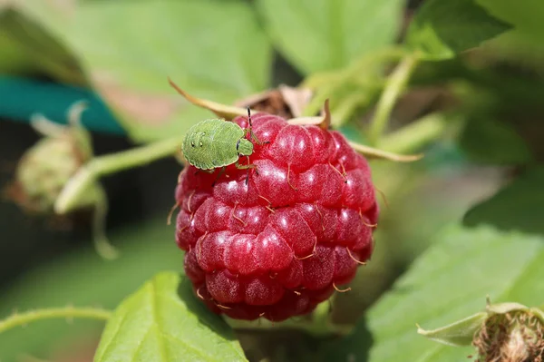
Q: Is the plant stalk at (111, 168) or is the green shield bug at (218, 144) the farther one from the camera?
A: plant stalk
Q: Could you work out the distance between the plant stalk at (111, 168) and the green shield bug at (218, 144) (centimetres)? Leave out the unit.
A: 3.8
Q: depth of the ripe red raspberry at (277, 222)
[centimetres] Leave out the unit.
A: 10.2
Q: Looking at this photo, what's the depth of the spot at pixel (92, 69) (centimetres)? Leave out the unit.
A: 16.1
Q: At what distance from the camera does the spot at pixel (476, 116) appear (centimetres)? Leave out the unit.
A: 14.2
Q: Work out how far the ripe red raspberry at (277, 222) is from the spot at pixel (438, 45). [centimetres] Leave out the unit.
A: 3.0
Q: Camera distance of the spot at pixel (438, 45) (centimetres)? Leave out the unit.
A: 11.8
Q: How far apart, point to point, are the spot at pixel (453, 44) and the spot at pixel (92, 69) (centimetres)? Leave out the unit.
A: 6.5
